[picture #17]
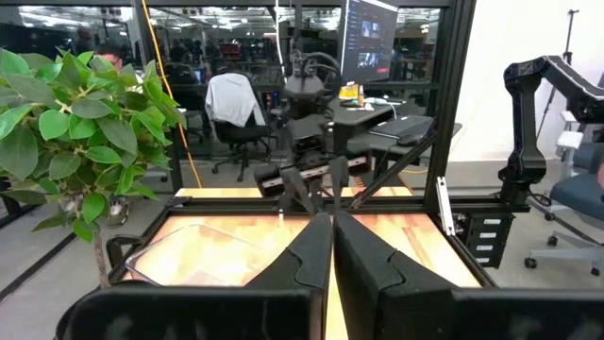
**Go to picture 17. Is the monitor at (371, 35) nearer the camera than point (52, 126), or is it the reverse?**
point (52, 126)

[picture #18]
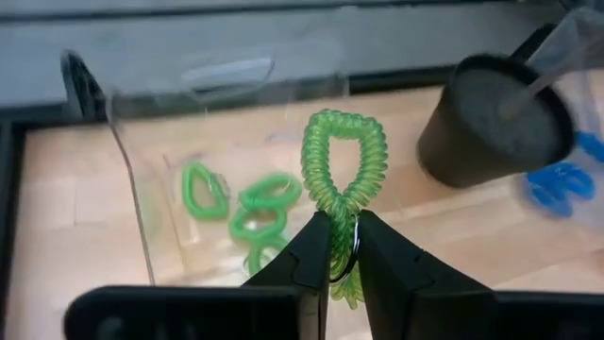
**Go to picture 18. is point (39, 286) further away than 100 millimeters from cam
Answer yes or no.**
yes

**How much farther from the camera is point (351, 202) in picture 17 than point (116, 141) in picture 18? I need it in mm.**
540

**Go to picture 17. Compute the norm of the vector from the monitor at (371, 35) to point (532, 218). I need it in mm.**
1987

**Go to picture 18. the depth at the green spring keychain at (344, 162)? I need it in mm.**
345

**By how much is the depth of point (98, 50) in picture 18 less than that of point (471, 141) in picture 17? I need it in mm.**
2101

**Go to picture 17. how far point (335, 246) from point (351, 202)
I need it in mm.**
773

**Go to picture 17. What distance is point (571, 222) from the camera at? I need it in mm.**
2120

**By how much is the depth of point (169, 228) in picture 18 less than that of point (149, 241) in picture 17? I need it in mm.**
428

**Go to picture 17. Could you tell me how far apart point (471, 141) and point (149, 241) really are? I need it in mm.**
3561

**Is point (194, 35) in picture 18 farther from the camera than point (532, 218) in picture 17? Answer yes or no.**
no

